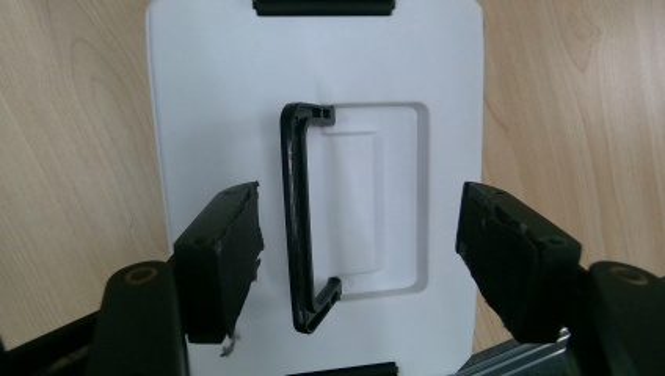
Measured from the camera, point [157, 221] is 7.9 in away.
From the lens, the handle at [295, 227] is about 5.8 in away.
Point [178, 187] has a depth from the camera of 6.8 in.
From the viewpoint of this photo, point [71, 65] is 7.2 in away.
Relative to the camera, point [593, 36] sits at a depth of 8.6 in.
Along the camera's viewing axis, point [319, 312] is 6.7 in out.
